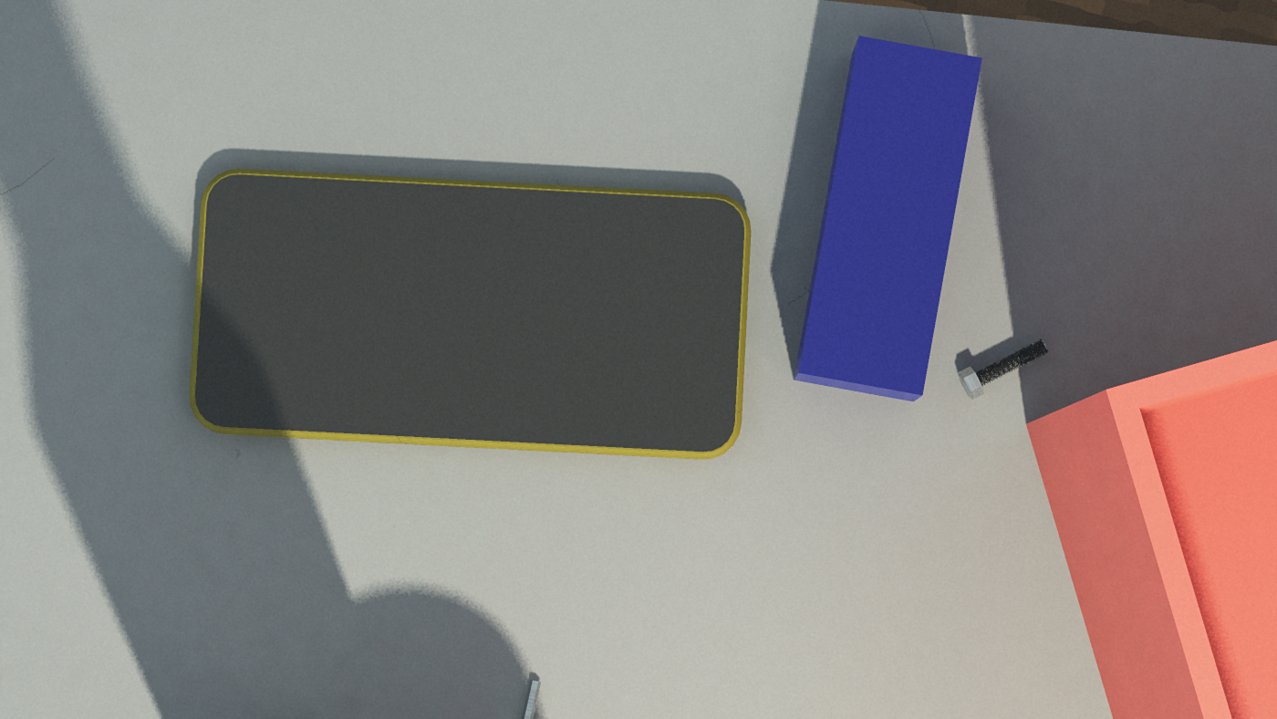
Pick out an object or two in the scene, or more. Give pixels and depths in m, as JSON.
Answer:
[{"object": "phone", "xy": [471, 314], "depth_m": 0.975}]

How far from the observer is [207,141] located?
0.987 metres

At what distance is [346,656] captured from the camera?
38.46 inches

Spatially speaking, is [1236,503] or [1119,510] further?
[1236,503]

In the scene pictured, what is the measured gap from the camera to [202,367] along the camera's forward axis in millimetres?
974

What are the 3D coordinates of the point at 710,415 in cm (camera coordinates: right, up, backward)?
(2.1, -1.6, -97.3)

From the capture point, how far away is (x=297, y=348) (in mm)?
975

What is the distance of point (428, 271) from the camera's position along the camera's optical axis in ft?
3.203

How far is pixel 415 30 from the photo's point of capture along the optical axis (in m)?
0.989

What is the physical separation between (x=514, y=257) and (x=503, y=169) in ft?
0.093

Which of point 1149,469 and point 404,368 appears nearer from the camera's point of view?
point 1149,469

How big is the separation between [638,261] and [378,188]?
0.079 meters

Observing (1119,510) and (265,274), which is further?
(265,274)

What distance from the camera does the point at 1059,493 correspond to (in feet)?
3.120

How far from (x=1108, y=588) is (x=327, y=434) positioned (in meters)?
0.231

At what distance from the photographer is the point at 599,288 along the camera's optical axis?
0.976 metres

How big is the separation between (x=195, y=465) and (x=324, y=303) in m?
0.061

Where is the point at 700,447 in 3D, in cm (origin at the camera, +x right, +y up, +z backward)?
(1.8, -2.6, -97.3)
